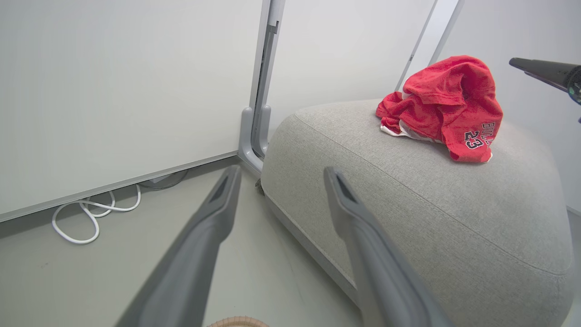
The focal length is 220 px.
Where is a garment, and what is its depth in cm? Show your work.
Location: (446, 111)
Endpoints: (404, 84), (500, 123)
Apparent span = sqrt((500 - 404)^2 + (123 - 84)^2) = 104 px
Physical span: about 17.6 cm
Distance = focal length * physical span / apparent span = 220 * 17.6 / 104 = 37.2 cm
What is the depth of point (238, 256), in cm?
54.1
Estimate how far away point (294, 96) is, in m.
0.854
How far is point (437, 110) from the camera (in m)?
0.386
